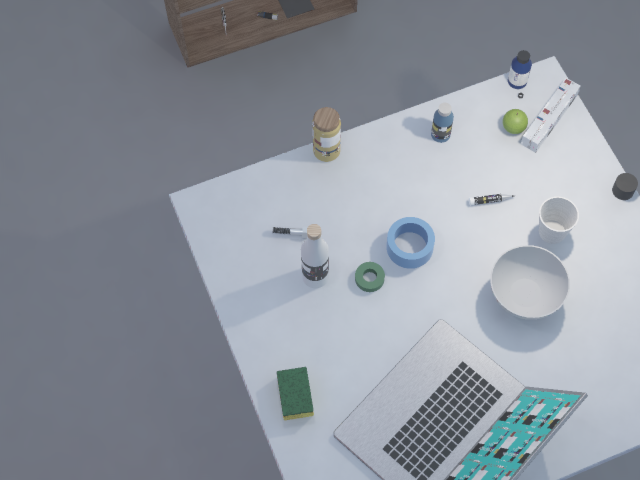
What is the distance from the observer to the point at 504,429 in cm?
236.5

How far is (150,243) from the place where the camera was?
11.844 feet

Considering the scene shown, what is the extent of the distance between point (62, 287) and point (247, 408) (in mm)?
700

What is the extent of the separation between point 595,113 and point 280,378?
1830mm

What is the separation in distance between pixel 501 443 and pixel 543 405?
11.5 cm

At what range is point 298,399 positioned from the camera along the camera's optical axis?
95.46 inches

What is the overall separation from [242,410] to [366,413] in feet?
3.27

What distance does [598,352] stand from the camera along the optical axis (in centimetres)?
250.3

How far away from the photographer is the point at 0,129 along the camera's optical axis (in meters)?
3.80

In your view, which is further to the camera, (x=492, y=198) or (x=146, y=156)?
(x=146, y=156)

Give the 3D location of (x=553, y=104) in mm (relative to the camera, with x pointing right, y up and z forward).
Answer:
(556, 322, 2738)

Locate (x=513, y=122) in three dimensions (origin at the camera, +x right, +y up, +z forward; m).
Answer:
(0.455, 0.276, 2.704)

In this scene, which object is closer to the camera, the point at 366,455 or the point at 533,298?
the point at 366,455

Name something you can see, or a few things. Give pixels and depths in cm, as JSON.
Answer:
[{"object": "laptop", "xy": [453, 415], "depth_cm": 243.0}, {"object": "bottle", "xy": [442, 123], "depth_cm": 266.6}]

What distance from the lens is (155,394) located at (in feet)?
11.13

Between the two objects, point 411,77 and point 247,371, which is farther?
point 411,77

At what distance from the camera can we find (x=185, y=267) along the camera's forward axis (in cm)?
357.2

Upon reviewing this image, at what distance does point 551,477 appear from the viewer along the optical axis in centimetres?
238.3
